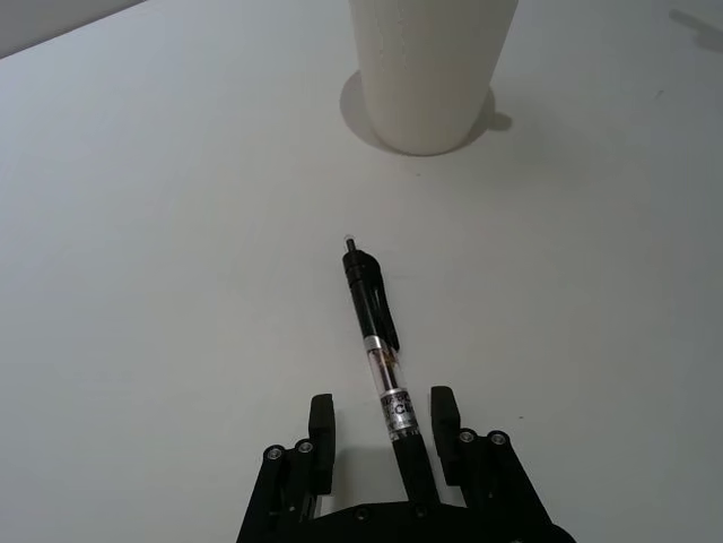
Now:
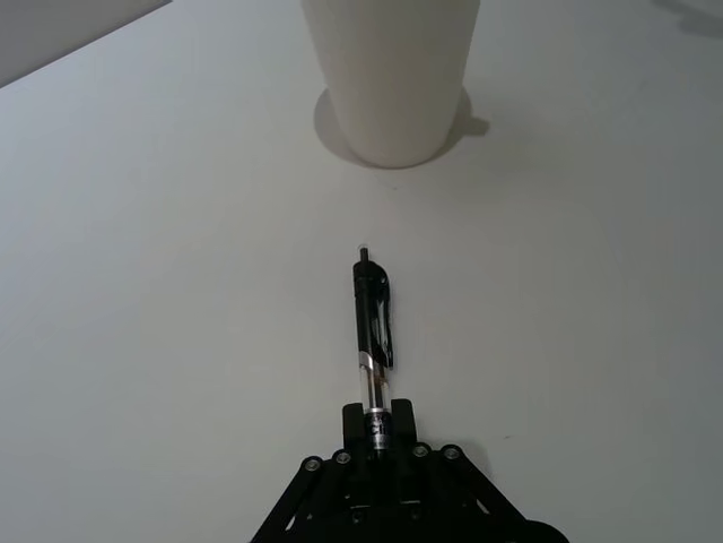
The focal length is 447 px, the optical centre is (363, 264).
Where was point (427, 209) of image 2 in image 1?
[449, 198]
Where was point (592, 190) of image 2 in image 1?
[609, 191]
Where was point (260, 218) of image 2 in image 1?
[283, 196]
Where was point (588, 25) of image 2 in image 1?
[610, 31]
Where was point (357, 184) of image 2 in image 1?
[381, 169]
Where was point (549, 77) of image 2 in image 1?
[571, 79]
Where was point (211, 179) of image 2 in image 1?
[236, 154]
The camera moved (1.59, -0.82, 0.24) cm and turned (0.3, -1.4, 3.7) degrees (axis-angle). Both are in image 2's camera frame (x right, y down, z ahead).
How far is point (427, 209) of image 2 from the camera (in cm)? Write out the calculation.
In image 1: (449, 198)
Lens distortion: small
Corrected for the turn = (449, 198) rotated by (-0.3, 1.4, -3.7) degrees = (456, 194)
Shift in x = 456 - 427 = 29 px
Pixels from centre = 456 - 363 = 93 px
Depth = (focal length · move right - pixels from centre · move ahead) / shift = (447 · 1.59 - 93 · 0.24) / 29 = (710.73 - 22.32) / 29 = 688.41 / 29 = 23.7 cm
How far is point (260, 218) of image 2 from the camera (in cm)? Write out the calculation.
In image 1: (283, 196)
Lens distortion: small
Corrected for the turn = (283, 196) rotated by (-0.3, 1.4, -3.7) degrees = (290, 204)
Shift in x = 290 - 260 = 30 px
Pixels from centre = 290 - 363 = -73 px
Depth = (focal length · move right - pixels from centre · move ahead) / shift = (447 · 1.59 - (-73) · 0.24) / 30 = (710.73 - (-17.52)) / 30 = 728.25 / 30 = 24.3 cm
